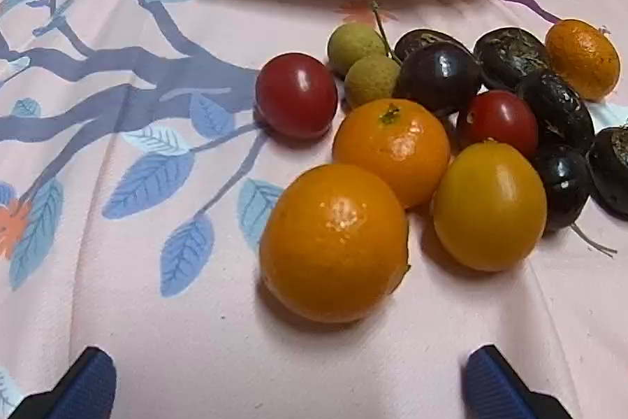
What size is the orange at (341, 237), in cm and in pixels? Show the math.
Real size ≈ 3.9 cm
Edge pixels: (279, 299), (390, 189)
Size in pixels = √((390 - 279)² + (299 - 189)²) = 156 px
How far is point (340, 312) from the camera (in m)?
0.103
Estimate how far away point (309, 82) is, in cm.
14.2
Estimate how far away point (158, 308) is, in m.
0.120
